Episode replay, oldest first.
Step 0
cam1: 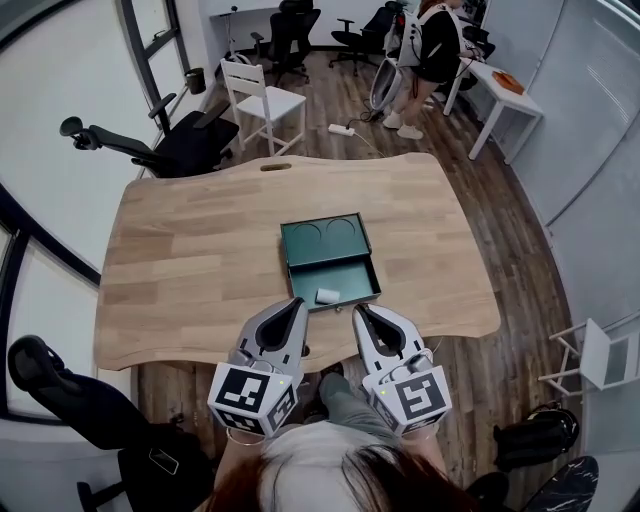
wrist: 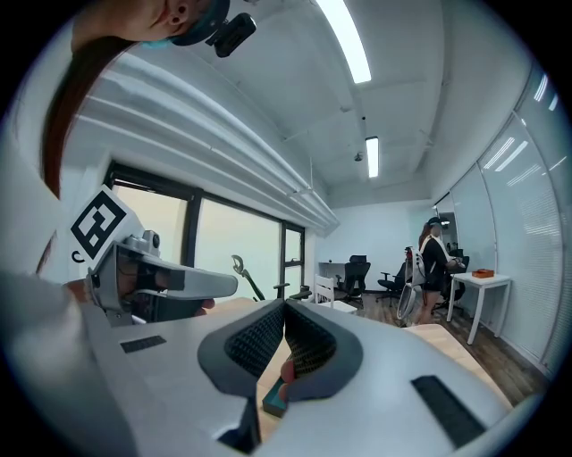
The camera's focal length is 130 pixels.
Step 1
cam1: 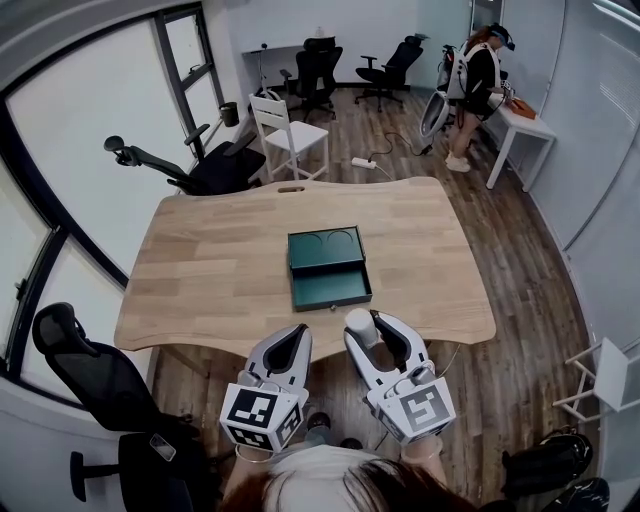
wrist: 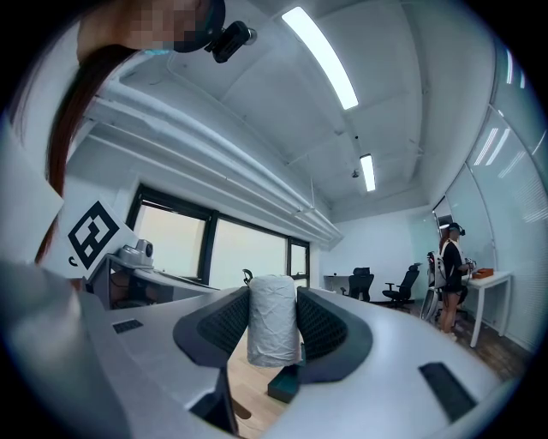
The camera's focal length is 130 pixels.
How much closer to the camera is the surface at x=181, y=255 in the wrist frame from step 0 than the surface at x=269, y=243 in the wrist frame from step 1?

1.19 m

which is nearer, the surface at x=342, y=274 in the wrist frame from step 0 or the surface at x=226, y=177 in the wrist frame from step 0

the surface at x=226, y=177 in the wrist frame from step 0

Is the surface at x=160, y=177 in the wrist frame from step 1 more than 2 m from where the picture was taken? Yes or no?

no

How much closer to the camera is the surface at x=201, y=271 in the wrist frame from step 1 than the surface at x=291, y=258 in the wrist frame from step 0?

1.65 m

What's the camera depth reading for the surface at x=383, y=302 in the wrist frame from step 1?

approximately 2.50 m

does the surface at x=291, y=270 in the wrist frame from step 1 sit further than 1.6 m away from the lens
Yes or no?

yes

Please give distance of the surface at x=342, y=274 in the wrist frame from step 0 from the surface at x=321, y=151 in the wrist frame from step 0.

approximately 3.29 m

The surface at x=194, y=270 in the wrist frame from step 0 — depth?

approximately 0.12 m

